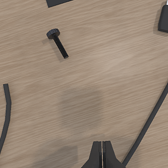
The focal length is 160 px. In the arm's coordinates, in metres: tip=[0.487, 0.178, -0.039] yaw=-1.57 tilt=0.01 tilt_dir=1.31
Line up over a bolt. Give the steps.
Bolt: at (54, 36)
Spot straight below the gripper: (102, 135)
Gap right in the picture ≈ -0.047 m
Gap up in the picture ≈ 0.113 m
Picture right, in the arm's axes = (cos(yaw), sin(yaw)) = (cos(-1.57), sin(-1.57)) = (0.001, -1.000)
Picture up, in the arm's axes = (-sin(yaw), cos(yaw)) = (1.000, 0.001)
Move = gap right × picture right + gap up × picture up = -0.047 × (0.001, -1.000) + 0.113 × (1.000, 0.001) = (0.113, 0.047) m
Target = tip + move = (0.487, 0.178) + (0.113, 0.047) = (0.600, 0.225) m
Distance to move = √(0.113² + 0.047²) = 0.122 m
Already lined up (within 0.02 m)? 0.122 ≥ 0.02, so no
